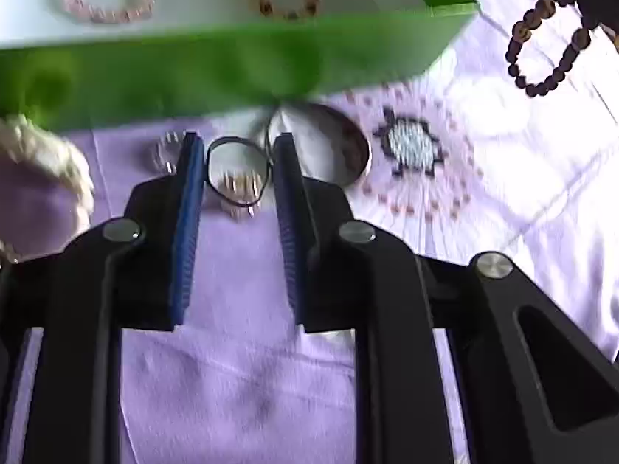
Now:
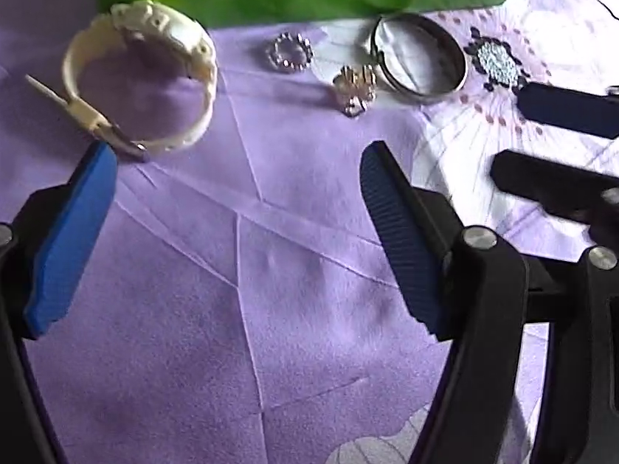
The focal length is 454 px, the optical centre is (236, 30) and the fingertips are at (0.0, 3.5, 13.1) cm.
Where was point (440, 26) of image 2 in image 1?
[346, 113]
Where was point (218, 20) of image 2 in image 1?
[104, 120]
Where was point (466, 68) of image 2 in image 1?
[371, 157]
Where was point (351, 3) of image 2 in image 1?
[248, 92]
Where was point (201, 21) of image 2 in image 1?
[83, 126]
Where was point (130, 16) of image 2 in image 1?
[3, 135]
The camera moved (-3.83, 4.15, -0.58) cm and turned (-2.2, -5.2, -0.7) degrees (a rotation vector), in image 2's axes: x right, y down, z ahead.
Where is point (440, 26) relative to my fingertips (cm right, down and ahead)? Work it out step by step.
Match in image 1: (346, 113)
Lens distortion: large, but it mostly cancels out here
With the camera's turn undone = (346, 113) rotated by (2.2, 5.2, 0.7) degrees = (389, 99)
Parallax in y = 99 - 26 = 73 px
Pixels from centre = 99 - 30 = 69 px
Depth = (focal length · move down - pixels from centre · move ahead) / parallax = (454 · 4.15 - 69 · (-0.58)) / 73 = (1884.1 - (-40.02)) / 73 = 1924.12 / 73 = 26.4 cm
Right of the camera ≈ 12.8 cm
Down from the camera ≈ -0.2 cm
From the fingertips = (right, down, depth) - fingertips = (12.8, -0.2, 26.4) - (0.0, 3.5, 13.1) = (12.8, -3.7, 13.3) cm
Between the fingers? no
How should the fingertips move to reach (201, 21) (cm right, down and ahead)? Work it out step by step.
Match in image 1: (83, 126)
Lens distortion: small
With the camera's turn undone = (83, 126) rotated by (2.2, 5.2, 0.7) degrees = (128, 104)
Parallax in y = 104 - 21 = 83 px
Pixels from centre = 104 - 30 = 74 px
Depth = (focal length · move down - pixels from centre · move ahead) / parallax = (454 · 4.15 - 74 · (-0.58)) / 83 = (1884.1 - (-42.92)) / 83 = 1927.02 / 83 = 23.2 cm
Right of the camera = (x - centre x) · depth / focal length = (201 - 236) · 23.2 / 454 = -1.8 cm
Down from the camera = (y - centre y) · depth / focal length = (21 - 30) · 23.2 / 454 = -0.5 cm
From the fingertips = (right, down, depth) - fingertips = (-1.8, -0.5, 23.2) - (0.0, 3.5, 13.1) = (-1.8, -4.0, 10.1) cm
Between the fingers? no
